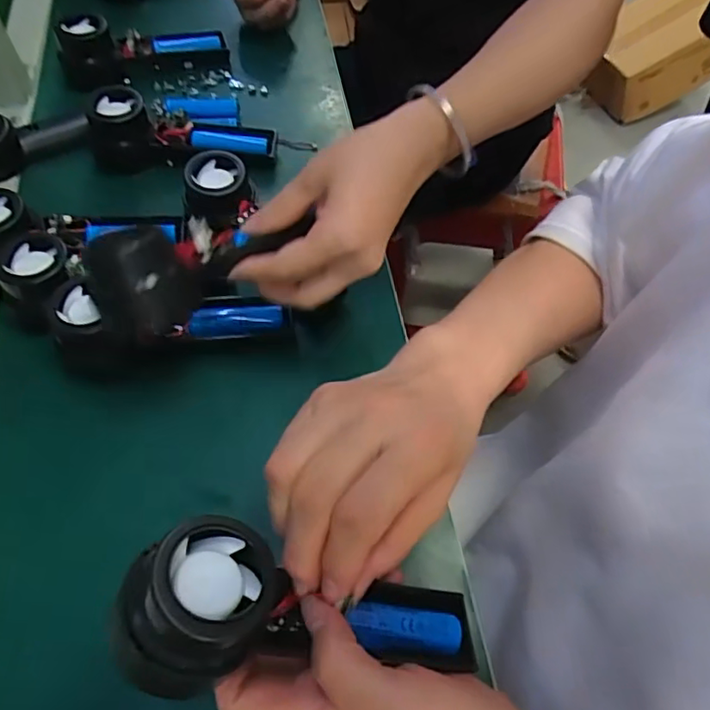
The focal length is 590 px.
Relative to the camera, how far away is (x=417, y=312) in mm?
1371

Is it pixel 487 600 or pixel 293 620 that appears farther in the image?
pixel 487 600

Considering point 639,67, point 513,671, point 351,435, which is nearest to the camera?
point 351,435

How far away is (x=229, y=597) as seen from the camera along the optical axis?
231 millimetres

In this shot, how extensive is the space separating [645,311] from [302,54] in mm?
470

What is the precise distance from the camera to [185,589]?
0.23 m

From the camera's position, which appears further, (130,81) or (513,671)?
(130,81)

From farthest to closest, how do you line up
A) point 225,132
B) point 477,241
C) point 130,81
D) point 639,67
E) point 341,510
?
point 639,67 > point 477,241 > point 130,81 > point 225,132 > point 341,510

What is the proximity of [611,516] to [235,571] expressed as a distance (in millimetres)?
178

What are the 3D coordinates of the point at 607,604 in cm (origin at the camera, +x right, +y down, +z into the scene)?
(12.0, 11.9, 28.1)

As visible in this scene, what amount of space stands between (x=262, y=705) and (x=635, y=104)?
1.85 meters

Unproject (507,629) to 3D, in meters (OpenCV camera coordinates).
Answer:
(0.098, 0.176, 0.380)

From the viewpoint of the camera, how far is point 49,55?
57.2 cm

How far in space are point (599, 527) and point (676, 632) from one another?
6.1 centimetres

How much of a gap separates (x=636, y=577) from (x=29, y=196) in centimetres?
55.2

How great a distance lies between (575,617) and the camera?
308 mm

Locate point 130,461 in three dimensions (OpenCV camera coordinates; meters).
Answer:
(-0.144, 0.068, 0.382)

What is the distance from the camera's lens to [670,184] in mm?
323

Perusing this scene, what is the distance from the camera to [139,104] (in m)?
0.52

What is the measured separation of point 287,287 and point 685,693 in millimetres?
271

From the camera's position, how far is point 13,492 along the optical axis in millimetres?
353

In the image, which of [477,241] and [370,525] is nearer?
[370,525]

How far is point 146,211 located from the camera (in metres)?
0.55
